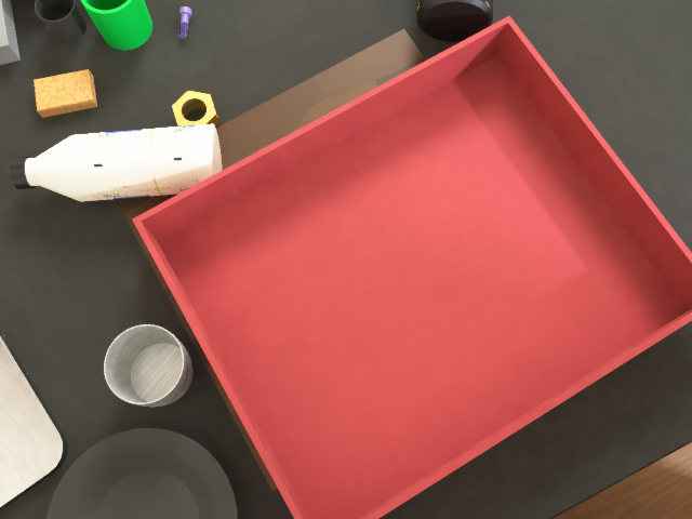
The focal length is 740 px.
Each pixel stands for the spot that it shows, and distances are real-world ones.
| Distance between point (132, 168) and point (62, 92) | 14 centimeters |
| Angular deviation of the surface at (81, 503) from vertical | 61 deg |
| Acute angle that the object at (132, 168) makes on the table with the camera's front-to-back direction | 88 deg |
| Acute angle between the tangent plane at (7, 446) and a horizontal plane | 0 deg |
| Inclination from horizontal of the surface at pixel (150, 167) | 32 deg |
